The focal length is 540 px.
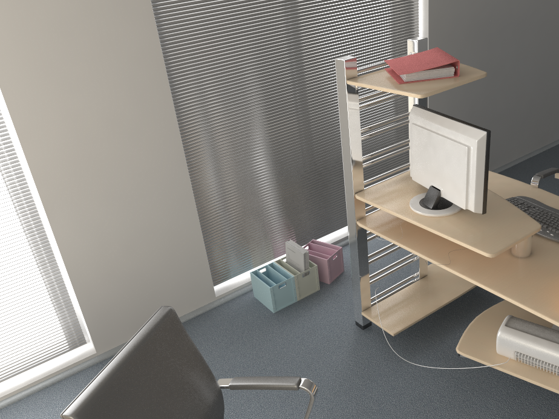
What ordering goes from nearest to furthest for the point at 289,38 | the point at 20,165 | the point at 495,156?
1. the point at 20,165
2. the point at 289,38
3. the point at 495,156

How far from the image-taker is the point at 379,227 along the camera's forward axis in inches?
107

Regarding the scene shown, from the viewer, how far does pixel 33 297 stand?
296 cm

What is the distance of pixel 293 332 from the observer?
3.20m

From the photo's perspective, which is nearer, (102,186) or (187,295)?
(102,186)

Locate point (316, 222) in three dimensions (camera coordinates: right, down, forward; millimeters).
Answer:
(268, 98, 3922)

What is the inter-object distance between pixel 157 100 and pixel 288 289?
1.39 metres

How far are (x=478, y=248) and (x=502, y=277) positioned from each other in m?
0.19

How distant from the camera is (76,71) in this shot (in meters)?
2.65

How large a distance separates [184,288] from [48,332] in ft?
2.64

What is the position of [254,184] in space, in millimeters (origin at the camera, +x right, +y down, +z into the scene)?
(-160, -166, 3519)

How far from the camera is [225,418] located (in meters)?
2.68

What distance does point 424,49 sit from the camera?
2.71m

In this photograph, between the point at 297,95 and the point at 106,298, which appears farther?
the point at 297,95

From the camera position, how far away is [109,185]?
9.57 ft

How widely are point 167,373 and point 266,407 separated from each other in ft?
3.78

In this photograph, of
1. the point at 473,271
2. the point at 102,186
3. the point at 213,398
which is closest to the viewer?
the point at 213,398

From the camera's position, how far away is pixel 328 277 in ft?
11.7

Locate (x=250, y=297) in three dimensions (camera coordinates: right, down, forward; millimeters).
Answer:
(-191, 590, 3578)

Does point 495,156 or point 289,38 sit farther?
point 495,156

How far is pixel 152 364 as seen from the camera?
1.66m

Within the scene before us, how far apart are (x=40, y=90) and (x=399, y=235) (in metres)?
1.86

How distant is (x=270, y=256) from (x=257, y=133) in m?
0.90
